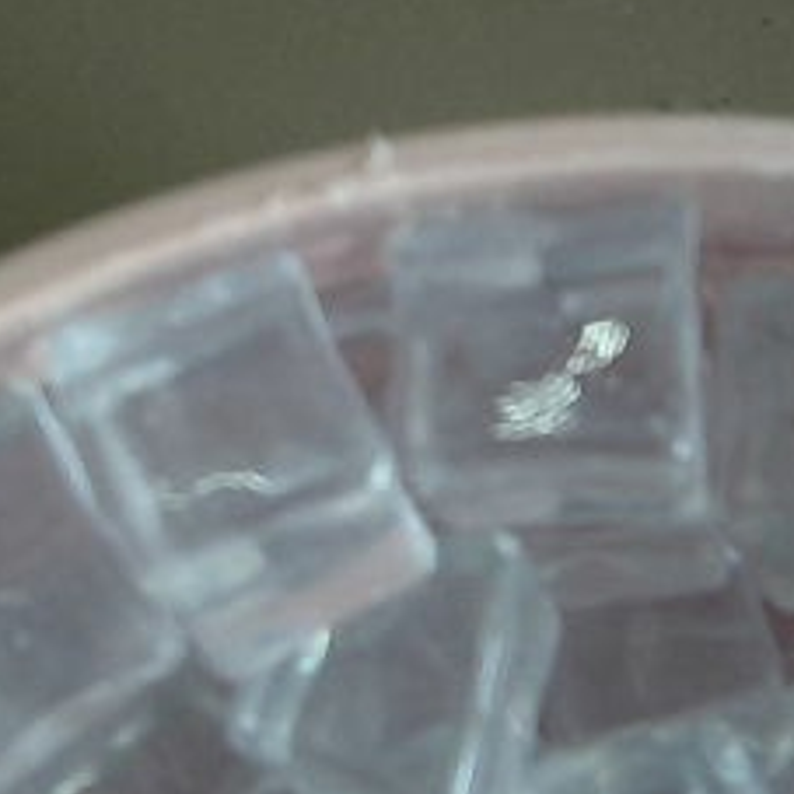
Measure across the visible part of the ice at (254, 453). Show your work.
Real size ≈ 2.0 cm
Edges: (118, 520), (363, 400)
Size in pixels = √((363 − 118)² + (520 − 400)²) = 273 px
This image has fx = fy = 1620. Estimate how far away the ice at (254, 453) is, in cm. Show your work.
Distance from the camera = focal length × real size ÷ size in pixels = 1620 × 2.0 ÷ 273 = 11.9 cm
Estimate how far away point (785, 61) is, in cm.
20.6
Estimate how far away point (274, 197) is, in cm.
10.0
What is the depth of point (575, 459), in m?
0.13
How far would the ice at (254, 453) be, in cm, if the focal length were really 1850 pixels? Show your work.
Distance from the camera = focal length × real size ÷ size in pixels = 1850 × 2.0 ÷ 273 = 13.6 cm
